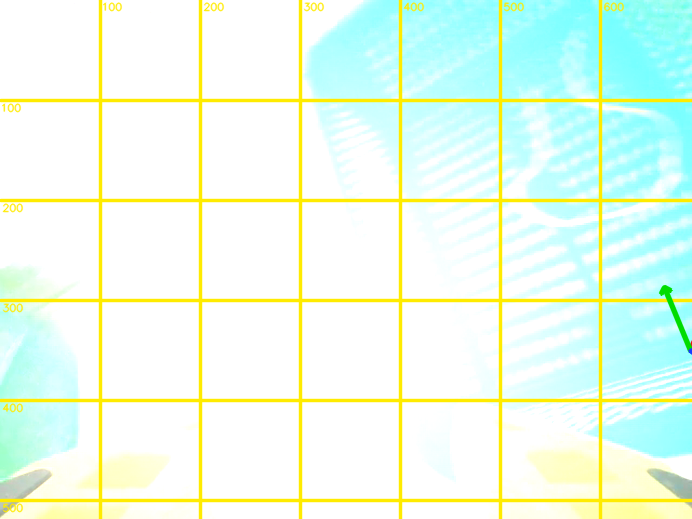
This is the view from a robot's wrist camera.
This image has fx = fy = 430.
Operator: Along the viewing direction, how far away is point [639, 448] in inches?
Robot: 7.1 inches
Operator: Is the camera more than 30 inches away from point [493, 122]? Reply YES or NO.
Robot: NO
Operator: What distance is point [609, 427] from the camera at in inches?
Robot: 7.5 inches
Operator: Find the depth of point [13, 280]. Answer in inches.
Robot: 23.7 inches
